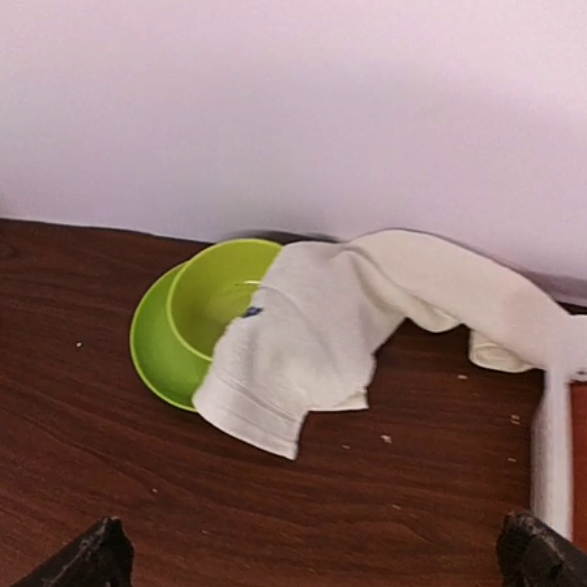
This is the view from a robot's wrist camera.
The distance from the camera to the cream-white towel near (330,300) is 31.7 centimetres.
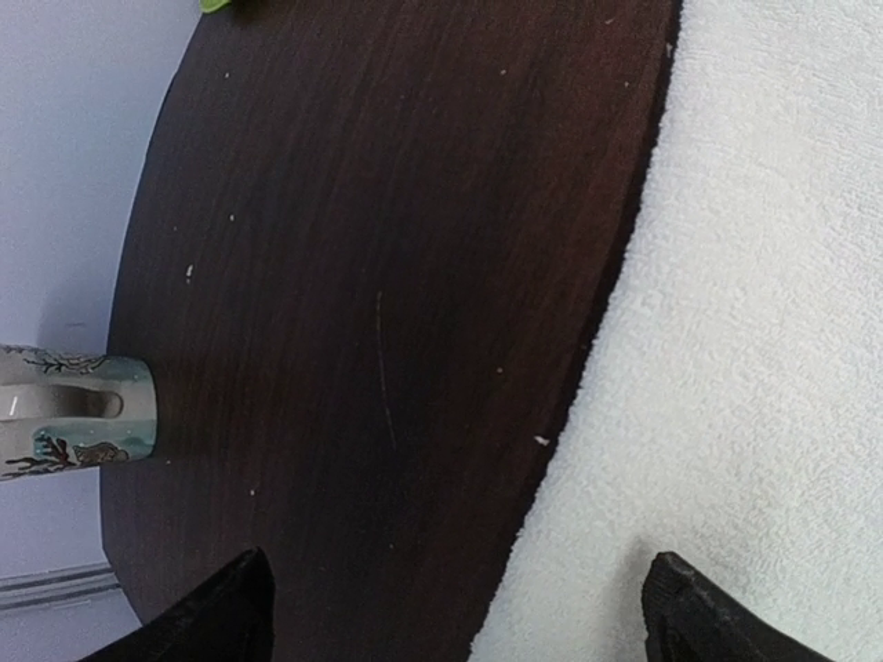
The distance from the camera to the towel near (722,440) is 9.7 centimetres.
